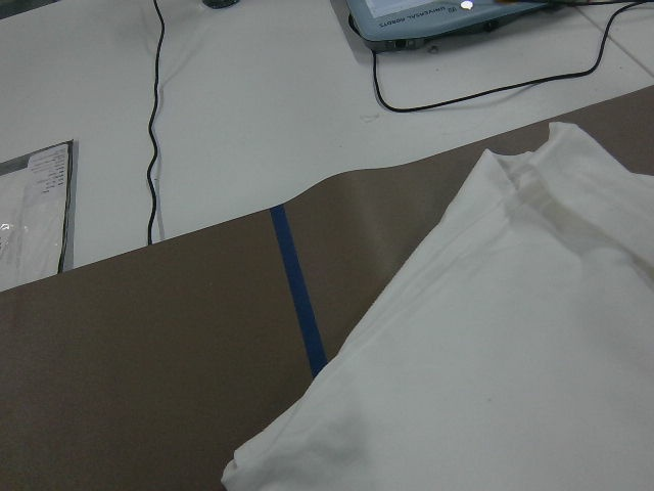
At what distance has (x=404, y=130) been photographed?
0.508 metres

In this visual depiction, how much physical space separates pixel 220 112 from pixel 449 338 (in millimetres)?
427

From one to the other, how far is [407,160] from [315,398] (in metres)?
0.301

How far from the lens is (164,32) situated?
69.6 cm

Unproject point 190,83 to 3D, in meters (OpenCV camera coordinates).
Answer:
(-0.178, -0.214, 0.617)

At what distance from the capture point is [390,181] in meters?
0.332

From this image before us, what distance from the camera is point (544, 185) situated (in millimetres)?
311

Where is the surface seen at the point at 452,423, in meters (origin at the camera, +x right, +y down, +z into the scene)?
(0.063, 0.089, 0.240)

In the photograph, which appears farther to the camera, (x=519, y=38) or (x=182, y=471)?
(x=519, y=38)

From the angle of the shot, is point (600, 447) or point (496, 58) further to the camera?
point (496, 58)

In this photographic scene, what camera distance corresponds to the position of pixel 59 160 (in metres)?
0.569

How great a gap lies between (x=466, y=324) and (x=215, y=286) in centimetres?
15.8

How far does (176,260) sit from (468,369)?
201 mm

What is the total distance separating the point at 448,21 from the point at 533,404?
1.508ft

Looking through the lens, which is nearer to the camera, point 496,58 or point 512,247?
point 512,247

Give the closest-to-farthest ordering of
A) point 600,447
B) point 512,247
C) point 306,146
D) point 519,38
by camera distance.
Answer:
1. point 600,447
2. point 512,247
3. point 306,146
4. point 519,38

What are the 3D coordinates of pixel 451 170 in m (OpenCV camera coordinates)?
(0.086, -0.054, 0.331)

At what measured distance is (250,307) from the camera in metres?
0.297

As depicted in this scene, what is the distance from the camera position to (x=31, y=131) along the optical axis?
2.016ft

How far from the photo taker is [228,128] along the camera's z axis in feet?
1.827

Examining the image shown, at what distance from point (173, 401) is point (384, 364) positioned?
0.401 feet

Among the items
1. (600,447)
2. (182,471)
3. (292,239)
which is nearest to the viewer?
(600,447)

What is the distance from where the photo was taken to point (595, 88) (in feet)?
1.639
